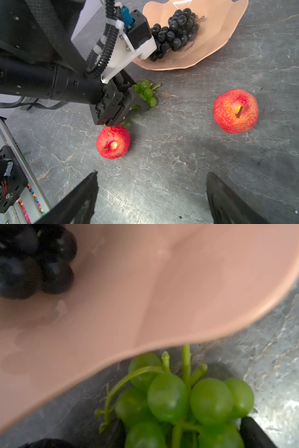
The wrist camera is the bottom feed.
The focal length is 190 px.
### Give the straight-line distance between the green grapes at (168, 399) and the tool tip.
That's about 26mm.

